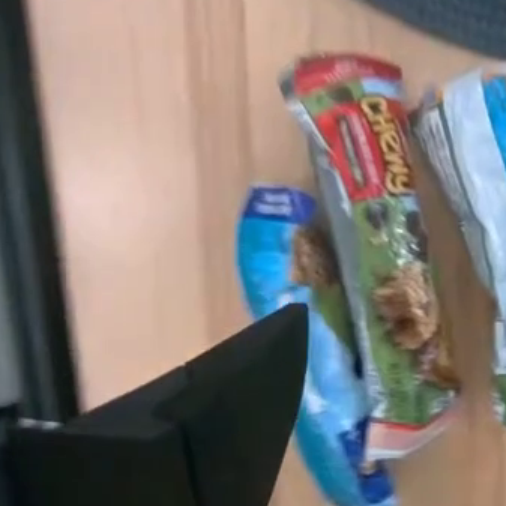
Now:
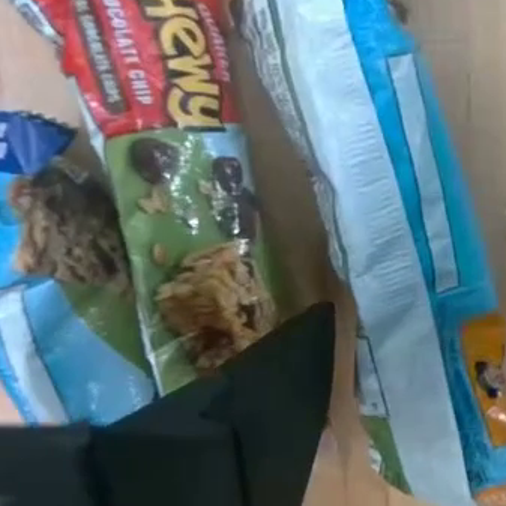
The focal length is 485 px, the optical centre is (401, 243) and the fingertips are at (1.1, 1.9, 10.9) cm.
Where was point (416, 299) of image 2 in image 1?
out of view
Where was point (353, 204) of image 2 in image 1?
[497, 238]
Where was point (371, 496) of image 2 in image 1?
[490, 444]
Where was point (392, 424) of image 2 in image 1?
out of view
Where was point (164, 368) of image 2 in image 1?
[375, 342]
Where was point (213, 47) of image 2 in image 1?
[403, 145]
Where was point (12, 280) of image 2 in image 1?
[287, 286]
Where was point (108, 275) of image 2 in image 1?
[329, 285]
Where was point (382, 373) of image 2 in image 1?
out of view
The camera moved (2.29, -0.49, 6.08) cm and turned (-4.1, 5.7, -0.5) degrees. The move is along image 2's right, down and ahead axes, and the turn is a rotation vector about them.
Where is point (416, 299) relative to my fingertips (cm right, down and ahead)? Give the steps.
In image 1: out of view, so can't triangulate
Depth by eye ≈ 9.3 cm
Right of the camera = (x - centre x) × depth / focal length = (416 - 401) × 9.3 / 485 = 0.3 cm
Down from the camera = (y - centre y) × depth / focal length = (299 - 243) × 9.3 / 485 = 1.1 cm
From the fingertips = (right, down, depth) - fingertips = (0.3, 1.1, 9.3) - (1.1, 1.9, 10.9) = (-0.8, -0.8, -1.6) cm
Between the fingers? maybe
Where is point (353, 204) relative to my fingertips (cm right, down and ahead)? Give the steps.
In image 1: (497, 238)
Lens distortion: small
Corrected for the turn = (497, 238) rotated by (4.1, -5.7, 0.5) degrees = (448, 204)
Shift in x = 448 - 353 = 95 px
Pixels from centre = 448 - 401 = 47 px
Depth = (focal length × move right - pixels from centre × move ahead) / shift = (485 × 2.29 - 47 × 6.08) / 95 = (1110.65 - 285.76) / 95 = 824.89 / 95 = 8.7 cm
Right of the camera = (x - centre x) × depth / focal length = (353 - 401) × 8.7 / 485 = -0.9 cm
Down from the camera = (y - centre y) × depth / focal length = (204 - 243) × 8.7 / 485 = -0.7 cm
From the fingertips = (right, down, depth) - fingertips = (-0.9, -0.7, 8.7) - (1.1, 1.9, 10.9) = (-2.0, -2.6, -2.2) cm
Between the fingers? no
